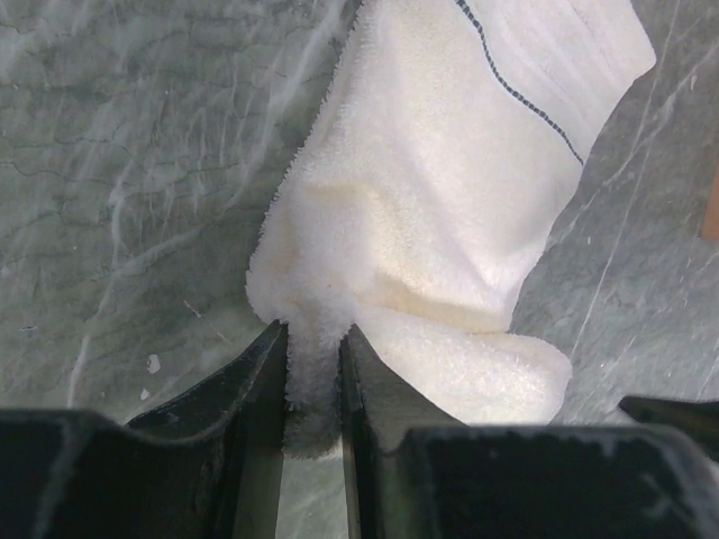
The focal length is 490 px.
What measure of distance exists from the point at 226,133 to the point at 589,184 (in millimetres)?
225

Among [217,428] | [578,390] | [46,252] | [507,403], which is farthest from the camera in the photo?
[578,390]

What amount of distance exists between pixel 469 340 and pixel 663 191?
0.839ft

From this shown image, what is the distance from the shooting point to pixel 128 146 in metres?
0.140

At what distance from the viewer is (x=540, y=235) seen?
0.234 meters

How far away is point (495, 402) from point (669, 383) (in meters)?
0.349

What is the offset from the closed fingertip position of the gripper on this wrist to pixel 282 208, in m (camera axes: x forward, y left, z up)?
(0.015, 0.013, 0.039)

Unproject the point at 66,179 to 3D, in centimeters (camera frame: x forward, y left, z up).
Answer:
(13.2, 8.3, 2.6)

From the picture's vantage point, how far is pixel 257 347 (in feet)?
0.376

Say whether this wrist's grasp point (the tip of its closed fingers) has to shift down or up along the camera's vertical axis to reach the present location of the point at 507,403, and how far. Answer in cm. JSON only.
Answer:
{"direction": "down", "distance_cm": 3.5}

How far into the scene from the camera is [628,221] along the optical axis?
0.332 meters

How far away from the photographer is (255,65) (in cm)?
15.7

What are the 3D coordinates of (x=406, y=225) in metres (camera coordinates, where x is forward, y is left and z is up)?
(0.173, -0.016, 0.016)

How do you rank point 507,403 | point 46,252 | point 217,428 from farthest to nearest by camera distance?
point 507,403
point 46,252
point 217,428

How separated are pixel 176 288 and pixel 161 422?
9.5cm

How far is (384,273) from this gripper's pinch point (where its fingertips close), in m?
0.034

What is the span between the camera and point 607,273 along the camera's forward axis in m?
0.331

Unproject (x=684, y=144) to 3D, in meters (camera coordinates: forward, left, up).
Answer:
(0.352, -0.230, 0.089)

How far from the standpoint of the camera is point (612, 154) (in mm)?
300

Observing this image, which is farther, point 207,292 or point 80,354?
point 207,292

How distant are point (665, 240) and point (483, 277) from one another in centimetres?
24.4

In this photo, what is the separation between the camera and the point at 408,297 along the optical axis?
17.8 centimetres

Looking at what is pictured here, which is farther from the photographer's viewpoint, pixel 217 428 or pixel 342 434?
pixel 342 434

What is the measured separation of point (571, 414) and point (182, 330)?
29.4cm

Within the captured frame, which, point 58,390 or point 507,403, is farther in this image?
point 507,403

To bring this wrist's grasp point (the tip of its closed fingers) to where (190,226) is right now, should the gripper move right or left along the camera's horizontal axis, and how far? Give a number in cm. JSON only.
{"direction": "left", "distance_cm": 4.2}

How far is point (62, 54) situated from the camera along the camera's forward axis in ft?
0.410
